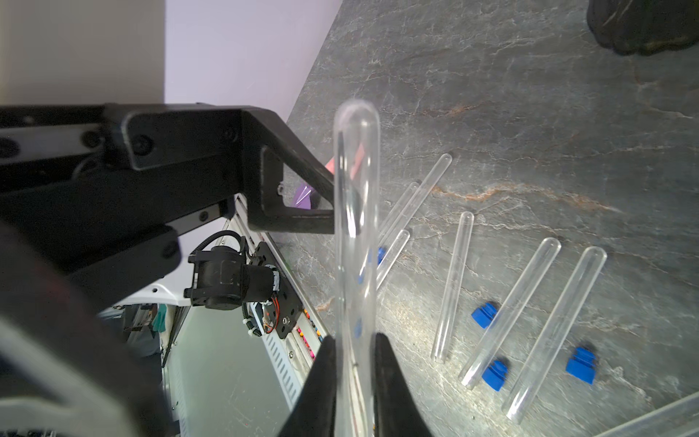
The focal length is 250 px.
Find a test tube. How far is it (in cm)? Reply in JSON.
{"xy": [508, 313], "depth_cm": 23.0}
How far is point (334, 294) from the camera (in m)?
0.374
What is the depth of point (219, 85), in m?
0.537
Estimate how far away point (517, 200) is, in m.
0.246
